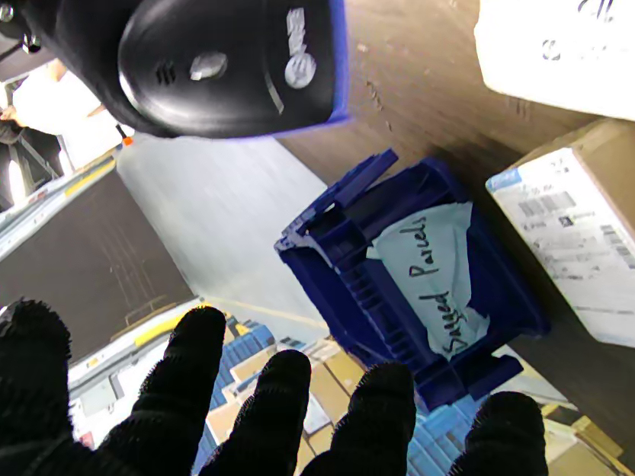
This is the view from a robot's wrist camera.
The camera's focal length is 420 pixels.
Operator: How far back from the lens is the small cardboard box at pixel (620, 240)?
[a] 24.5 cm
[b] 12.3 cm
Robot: a
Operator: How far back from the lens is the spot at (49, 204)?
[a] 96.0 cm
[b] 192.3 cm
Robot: a
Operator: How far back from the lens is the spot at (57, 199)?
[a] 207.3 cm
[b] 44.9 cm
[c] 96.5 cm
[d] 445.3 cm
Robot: c
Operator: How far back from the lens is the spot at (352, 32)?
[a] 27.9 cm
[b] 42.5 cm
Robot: b
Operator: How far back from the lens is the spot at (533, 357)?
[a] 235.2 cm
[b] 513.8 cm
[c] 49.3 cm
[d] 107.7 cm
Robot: c
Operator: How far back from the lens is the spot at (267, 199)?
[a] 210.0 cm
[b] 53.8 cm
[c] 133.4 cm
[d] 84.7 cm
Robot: d
